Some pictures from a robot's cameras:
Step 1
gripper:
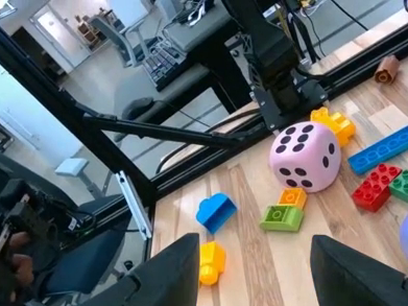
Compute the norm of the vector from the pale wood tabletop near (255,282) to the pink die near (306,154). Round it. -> Around 19 centimeters.
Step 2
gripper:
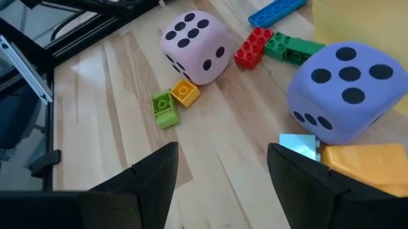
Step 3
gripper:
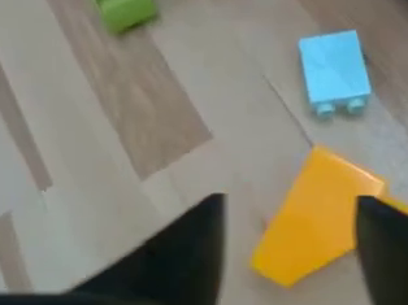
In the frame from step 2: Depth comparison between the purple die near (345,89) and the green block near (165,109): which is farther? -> The green block.
